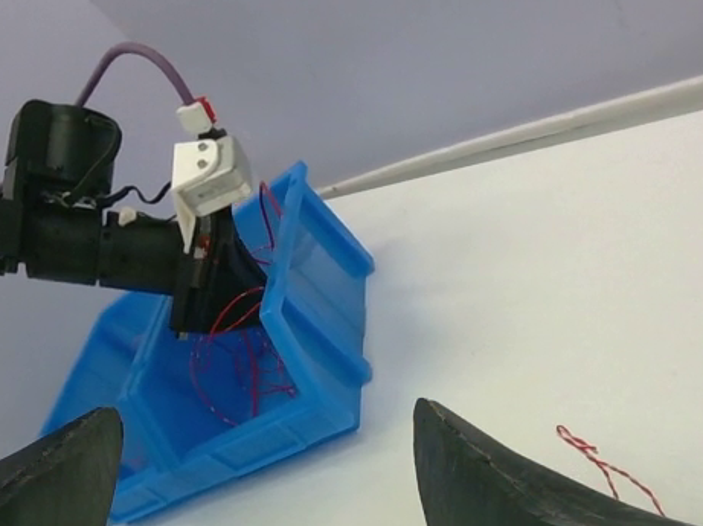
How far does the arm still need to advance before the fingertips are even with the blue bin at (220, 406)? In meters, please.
In the pointing direction, the distance still to close between the jaws and the blue bin at (220, 406) is 0.208 meters.
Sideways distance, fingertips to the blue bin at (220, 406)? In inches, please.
For the fingers to line up with the blue bin at (220, 406), the hand should shift 2.0 inches to the left.
